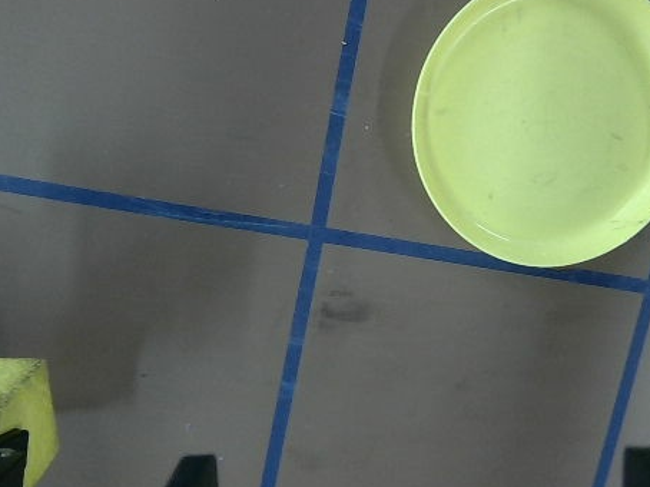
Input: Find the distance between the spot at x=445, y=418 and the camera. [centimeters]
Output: 45.8 centimeters.
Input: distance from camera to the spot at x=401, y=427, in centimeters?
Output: 45.7 centimeters.
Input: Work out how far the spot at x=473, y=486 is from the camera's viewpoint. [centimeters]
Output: 47.0 centimeters.
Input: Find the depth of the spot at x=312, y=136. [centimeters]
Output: 41.2 centimeters.
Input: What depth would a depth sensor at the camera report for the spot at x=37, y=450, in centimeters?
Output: 37.6 centimeters.
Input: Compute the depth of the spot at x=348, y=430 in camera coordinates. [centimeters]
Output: 45.5 centimeters.
